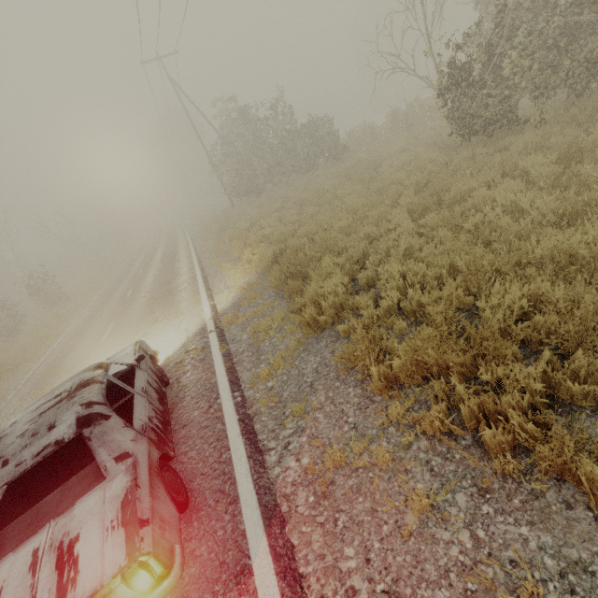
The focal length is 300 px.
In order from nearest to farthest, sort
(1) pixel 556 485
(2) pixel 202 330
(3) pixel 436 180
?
(1) pixel 556 485 → (2) pixel 202 330 → (3) pixel 436 180

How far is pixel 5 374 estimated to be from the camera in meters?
13.7

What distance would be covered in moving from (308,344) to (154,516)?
122 inches

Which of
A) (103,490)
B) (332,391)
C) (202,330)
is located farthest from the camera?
(202,330)

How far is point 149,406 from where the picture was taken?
3762 millimetres

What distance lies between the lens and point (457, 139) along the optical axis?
9.02m

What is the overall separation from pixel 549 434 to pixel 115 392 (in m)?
5.12

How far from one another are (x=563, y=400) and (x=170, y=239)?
31.2 meters

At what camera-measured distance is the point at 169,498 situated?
274 centimetres

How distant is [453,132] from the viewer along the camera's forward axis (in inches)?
340

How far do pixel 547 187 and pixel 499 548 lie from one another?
5644 millimetres

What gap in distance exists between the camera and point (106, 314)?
13.4m

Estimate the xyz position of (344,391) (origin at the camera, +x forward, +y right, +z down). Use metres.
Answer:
(3.82, 0.58, 1.19)

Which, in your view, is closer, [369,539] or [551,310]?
[369,539]

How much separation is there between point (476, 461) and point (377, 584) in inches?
46.9

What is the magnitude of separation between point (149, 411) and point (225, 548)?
1748 millimetres

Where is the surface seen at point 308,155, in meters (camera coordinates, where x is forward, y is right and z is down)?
(20.81, 0.68, -9.98)

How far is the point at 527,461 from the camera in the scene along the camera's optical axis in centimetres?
238

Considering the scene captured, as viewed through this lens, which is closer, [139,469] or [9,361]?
[139,469]

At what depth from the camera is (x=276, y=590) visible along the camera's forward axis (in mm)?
2297

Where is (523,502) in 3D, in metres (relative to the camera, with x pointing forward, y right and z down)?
(2.19, 1.65, 1.49)

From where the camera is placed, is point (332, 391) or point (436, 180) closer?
point (332, 391)

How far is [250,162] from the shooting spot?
22.5 metres
